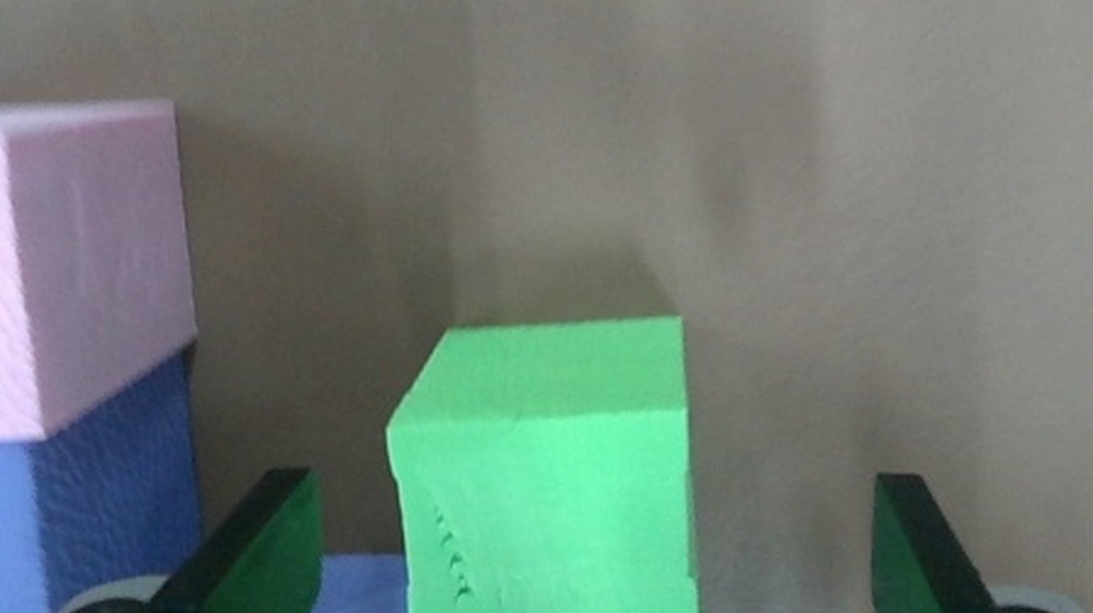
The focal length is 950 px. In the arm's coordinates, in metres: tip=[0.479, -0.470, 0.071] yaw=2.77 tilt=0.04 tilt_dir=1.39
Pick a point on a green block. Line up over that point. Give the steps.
Green block: at (536, 439)
Going straight down, the gripper lands at: (600, 487)
Error right in the picture ≈ -0.012 m
Error up in the picture ≈ 0.011 m
Picture right, in the arm's axes = (cos(yaw), sin(yaw)) = (cos(2.77), sin(2.77)) = (-0.932, 0.363)
Picture up, in the arm's axes = (-sin(yaw), cos(yaw)) = (-0.363, -0.932)
Move = error right × picture right + error up × picture up = -0.012 × (-0.932, 0.363) + 0.011 × (-0.363, -0.932) = (0.007, -0.015) m
Goal = tip + move = (0.479, -0.470) + (0.007, -0.015) = (0.486, -0.485) m
Distance to move = √(0.007² + (-0.015)²) = 0.017 m
Lined up before moving (within 0.02 m)? 0.017 < 0.02, so yes
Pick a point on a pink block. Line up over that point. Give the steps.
Pink block: at (27, 234)
Going straight down, the gripper lands at: (600, 487)
Error right in the picture ≈ -0.108 m
Error up in the picture ≈ 0.050 m
Picture right, in the arm's axes = (cos(yaw), sin(yaw)) = (cos(2.77), sin(2.77)) = (-0.932, 0.363)
Picture up, in the arm's axes = (-sin(yaw), cos(yaw)) = (-0.363, -0.932)
Move = error right × picture right + error up × picture up = -0.108 × (-0.932, 0.363) + 0.050 × (-0.363, -0.932) = (0.083, -0.086) m
Goal = tip + move = (0.479, -0.470) + (0.083, -0.086) = (0.562, -0.556) m
Distance to move = √(0.083² + (-0.086)²) = 0.120 m
Lined up before moving (within 0.02 m)? 0.120 ≥ 0.02, so no
